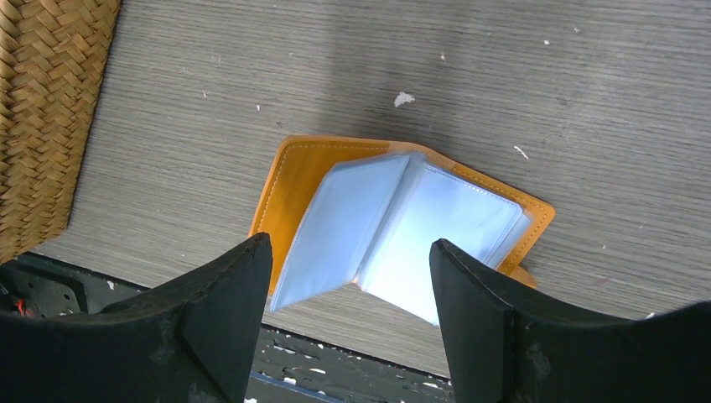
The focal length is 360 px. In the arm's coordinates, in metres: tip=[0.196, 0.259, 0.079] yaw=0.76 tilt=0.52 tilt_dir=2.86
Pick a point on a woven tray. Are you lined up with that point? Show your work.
Woven tray: at (55, 33)
Spot straight below the gripper: (376, 200)
Offset right in the image ≈ -0.156 m
Offset up in the image ≈ 0.079 m
Image right, in the arm's axes = (cos(yaw), sin(yaw)) = (cos(0.76), sin(0.76)) = (0.725, 0.689)
Image up, in the arm's axes = (-sin(yaw), cos(yaw)) = (-0.689, 0.725)
Move = offset right × image right + offset up × image up = -0.156 × (0.725, 0.689) + 0.079 × (-0.689, 0.725) = (-0.168, -0.050) m
Goal = tip + move = (0.196, 0.259) + (-0.168, -0.050) = (0.028, 0.209) m
Length of the move = √((-0.168)² + (-0.050)²) = 0.175 m
Lined up (within 0.02 m)? 0.175 ≥ 0.02, so no
